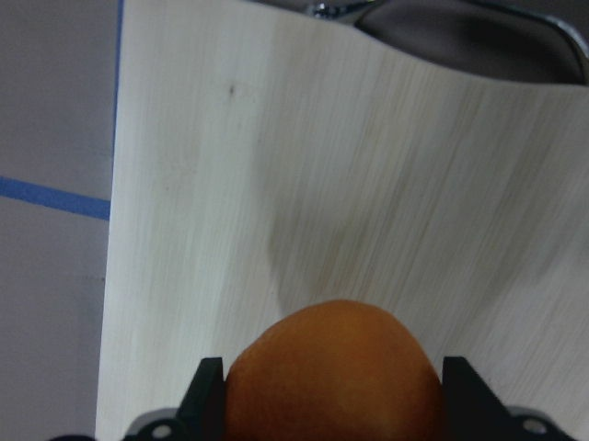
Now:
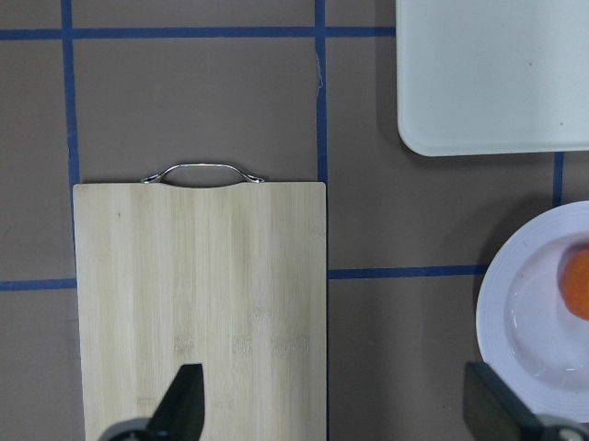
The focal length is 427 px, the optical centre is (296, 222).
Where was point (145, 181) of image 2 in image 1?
[317, 14]
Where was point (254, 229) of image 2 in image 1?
[559, 216]
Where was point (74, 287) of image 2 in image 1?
[102, 224]
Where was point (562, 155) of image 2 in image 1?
out of view
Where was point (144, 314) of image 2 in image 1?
[238, 323]
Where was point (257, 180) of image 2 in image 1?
out of view
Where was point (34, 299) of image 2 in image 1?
[20, 225]
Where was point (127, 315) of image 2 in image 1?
[204, 315]
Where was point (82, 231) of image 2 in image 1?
[134, 111]
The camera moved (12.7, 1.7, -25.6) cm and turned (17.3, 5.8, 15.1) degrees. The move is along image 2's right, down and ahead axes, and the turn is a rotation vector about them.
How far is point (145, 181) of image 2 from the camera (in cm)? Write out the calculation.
In image 1: (317, 14)
Lens distortion: small
With the camera's turn undone = (317, 14) rotated by (-17.3, -5.8, -15.1) degrees = (240, 162)
Parallax in x = 240 − 145 = 95 px
Pixels from centre = 240 − 296 = -56 px
Depth = (focal length × move right − pixels from centre × move ahead) / parallax = (427 × 12.7 − (-56) × (-25.6)) / 95 = (5422.9 − 1433.6) / 95 = 3989.3 / 95 = 42.0 cm
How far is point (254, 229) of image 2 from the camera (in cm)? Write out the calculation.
In image 1: (559, 216)
Lens distortion: small
With the camera's turn undone = (559, 216) rotated by (-17.3, -5.8, -15.1) degrees = (513, 282)
Parallax in x = 513 − 254 = 259 px
Pixels from centre = 513 − 296 = 217 px
Depth = (focal length × move right − pixels from centre × move ahead) / parallax = (427 × 12.7 − 217 × (-25.6)) / 259 = (5422.9 − (-5555.2)) / 259 = 10978.1 / 259 = 42.4 cm
